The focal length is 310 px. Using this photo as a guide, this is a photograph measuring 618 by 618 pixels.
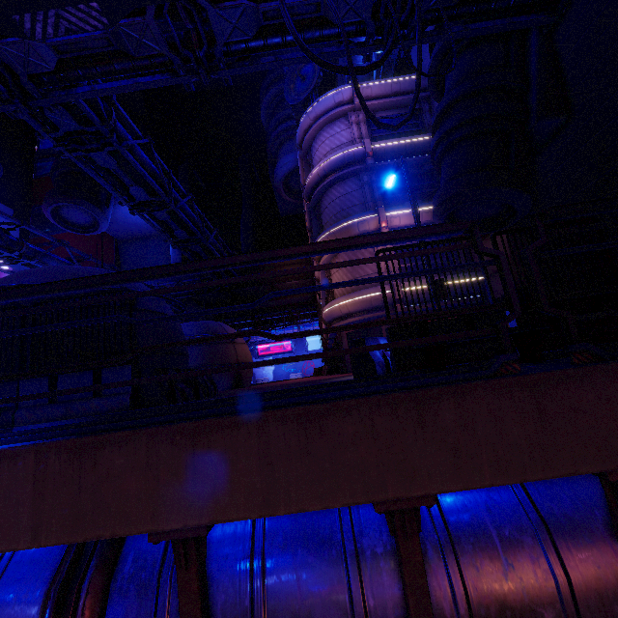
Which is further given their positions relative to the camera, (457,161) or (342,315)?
(342,315)

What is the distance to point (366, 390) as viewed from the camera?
2314mm

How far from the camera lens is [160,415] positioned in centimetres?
237

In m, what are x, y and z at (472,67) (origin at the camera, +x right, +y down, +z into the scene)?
(4.94, -7.30, 9.32)

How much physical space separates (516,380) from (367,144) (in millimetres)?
20253

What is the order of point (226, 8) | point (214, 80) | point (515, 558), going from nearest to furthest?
1. point (515, 558)
2. point (226, 8)
3. point (214, 80)

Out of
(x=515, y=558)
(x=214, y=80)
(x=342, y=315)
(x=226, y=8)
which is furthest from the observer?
(x=214, y=80)

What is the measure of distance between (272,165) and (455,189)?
107 feet

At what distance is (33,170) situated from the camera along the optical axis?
5359 centimetres

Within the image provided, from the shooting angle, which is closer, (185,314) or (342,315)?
(185,314)

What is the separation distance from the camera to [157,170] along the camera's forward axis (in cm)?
1683

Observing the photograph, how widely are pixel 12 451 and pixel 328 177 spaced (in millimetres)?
21027

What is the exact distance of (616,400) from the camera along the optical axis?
2.07 metres

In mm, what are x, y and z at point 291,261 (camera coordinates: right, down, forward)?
(-2210, -5912, 38219)

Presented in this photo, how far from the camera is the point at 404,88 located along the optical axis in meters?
20.3

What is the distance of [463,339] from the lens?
5.29 m

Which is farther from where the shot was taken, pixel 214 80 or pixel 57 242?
pixel 214 80

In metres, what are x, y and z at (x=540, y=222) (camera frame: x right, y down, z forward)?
(1.89, -0.71, 2.53)

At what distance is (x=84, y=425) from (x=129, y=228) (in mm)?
49093

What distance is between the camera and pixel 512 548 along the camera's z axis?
7.41ft

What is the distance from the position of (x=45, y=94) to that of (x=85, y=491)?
10.9 metres

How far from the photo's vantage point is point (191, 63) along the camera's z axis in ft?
27.5

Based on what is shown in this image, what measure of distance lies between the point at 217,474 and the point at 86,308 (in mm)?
6955
